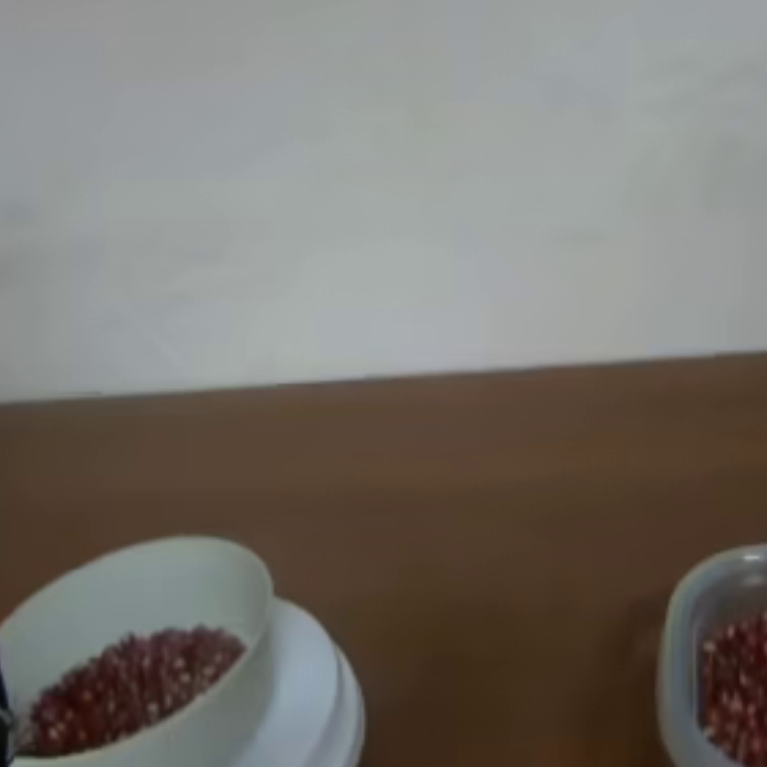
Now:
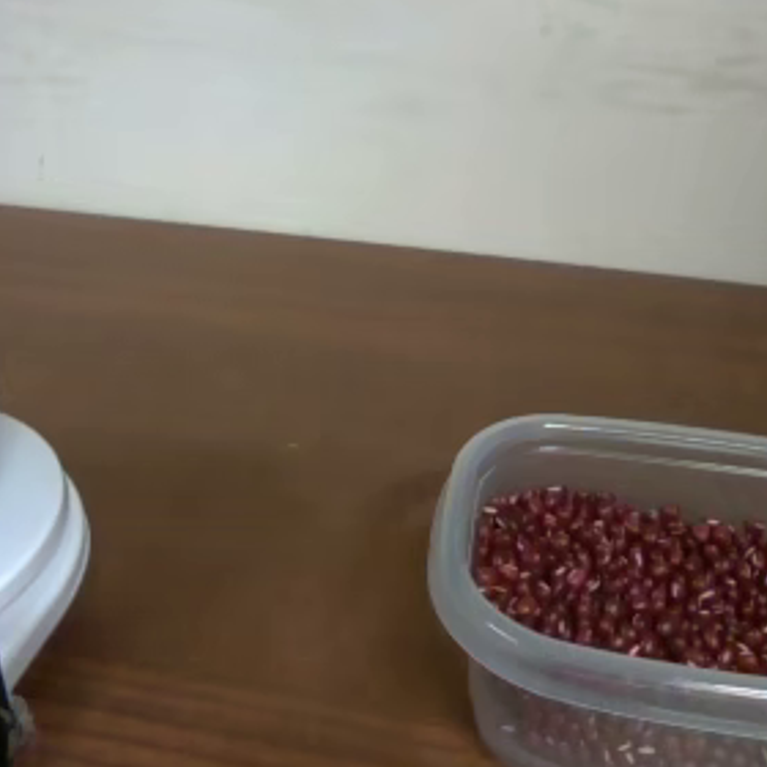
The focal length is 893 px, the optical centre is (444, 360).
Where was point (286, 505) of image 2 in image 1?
[525, 647]
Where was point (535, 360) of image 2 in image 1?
[739, 464]
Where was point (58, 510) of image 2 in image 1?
[335, 691]
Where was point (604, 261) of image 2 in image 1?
out of view
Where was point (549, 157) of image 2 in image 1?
[718, 259]
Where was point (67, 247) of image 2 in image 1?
[300, 420]
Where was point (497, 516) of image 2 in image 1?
[716, 653]
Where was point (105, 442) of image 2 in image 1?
[361, 604]
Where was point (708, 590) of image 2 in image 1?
out of view
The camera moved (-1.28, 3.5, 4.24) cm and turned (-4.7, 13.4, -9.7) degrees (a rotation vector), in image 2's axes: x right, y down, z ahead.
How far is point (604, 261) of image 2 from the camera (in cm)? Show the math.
Same point in image 1: out of view, so can't triangulate
Depth ≈ 62.0 cm
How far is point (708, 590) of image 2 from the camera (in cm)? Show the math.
Same point in image 1: out of view, so can't triangulate
Depth ≈ 29.1 cm
